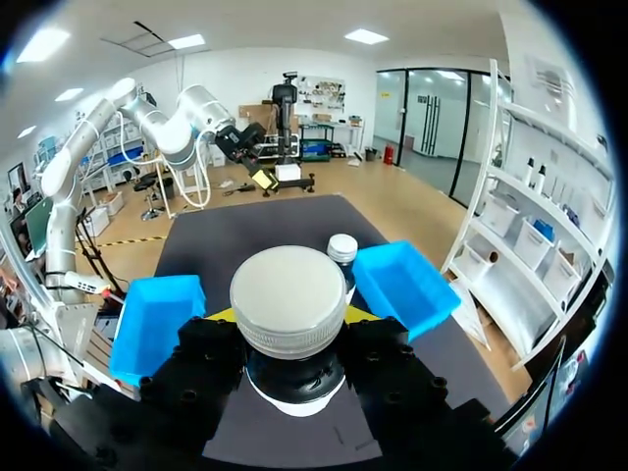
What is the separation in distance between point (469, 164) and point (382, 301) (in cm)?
347.5

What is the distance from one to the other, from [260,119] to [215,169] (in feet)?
4.19

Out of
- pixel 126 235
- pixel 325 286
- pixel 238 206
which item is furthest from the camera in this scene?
pixel 126 235

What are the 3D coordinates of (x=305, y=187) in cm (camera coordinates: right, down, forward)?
(4.2, -57.1, 279.8)

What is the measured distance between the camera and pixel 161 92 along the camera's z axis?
268.5 centimetres

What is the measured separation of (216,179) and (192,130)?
2.94 meters

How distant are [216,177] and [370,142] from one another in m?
3.73

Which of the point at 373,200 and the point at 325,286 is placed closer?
the point at 325,286

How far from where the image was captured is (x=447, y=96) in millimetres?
2360

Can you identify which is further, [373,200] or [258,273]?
[373,200]

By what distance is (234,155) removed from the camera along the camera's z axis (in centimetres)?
42.9

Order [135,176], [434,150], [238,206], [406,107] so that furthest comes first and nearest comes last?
[406,107]
[434,150]
[135,176]
[238,206]

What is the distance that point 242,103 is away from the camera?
3422 mm

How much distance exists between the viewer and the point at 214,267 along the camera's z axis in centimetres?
49.0

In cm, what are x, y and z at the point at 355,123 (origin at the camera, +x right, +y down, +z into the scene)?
(122.8, -246.9, 424.9)

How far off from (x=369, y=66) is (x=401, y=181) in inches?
117.12

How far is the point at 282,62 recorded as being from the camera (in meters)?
3.14

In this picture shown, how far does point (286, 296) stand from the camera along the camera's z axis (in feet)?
0.23

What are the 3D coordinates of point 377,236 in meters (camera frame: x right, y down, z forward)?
(0.237, 0.023, 0.631)

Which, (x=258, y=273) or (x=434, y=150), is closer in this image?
(x=258, y=273)

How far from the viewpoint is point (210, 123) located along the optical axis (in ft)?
1.38

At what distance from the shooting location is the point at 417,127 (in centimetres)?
330.1

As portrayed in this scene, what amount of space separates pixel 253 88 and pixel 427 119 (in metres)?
3.41
